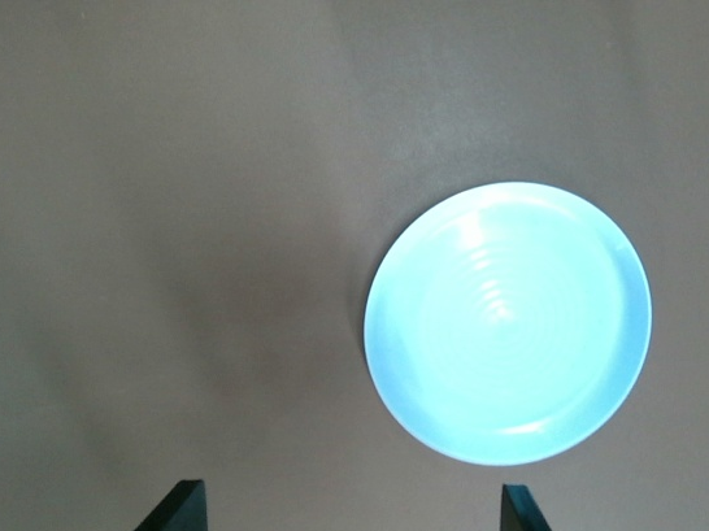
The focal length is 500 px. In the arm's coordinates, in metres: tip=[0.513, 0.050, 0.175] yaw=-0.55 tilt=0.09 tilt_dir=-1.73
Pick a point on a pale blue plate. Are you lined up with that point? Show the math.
Pale blue plate: pixel (508, 308)
Where the gripper would land: (363, 350)
Gap right in the picture ≈ 0.096 m
Gap up in the picture ≈ 0.029 m
Picture right, in the arm's axes = (cos(yaw), sin(yaw)) = (cos(-0.55), sin(-0.55)) = (0.853, -0.523)
Picture up, in the arm's axes = (-sin(yaw), cos(yaw)) = (0.523, 0.853)
Move = gap right * picture right + gap up * picture up = 0.096 * (0.853, -0.523) + 0.029 * (0.523, 0.853) = (0.097, -0.025) m
New position = tip + move = (0.513, 0.050) + (0.097, -0.025) = (0.610, 0.025) m
Length of the move = sqrt(0.097^2 + (-0.025)^2) = 0.100 m
Lined up (within 0.02 m)? 0.100 >= 0.02, so no
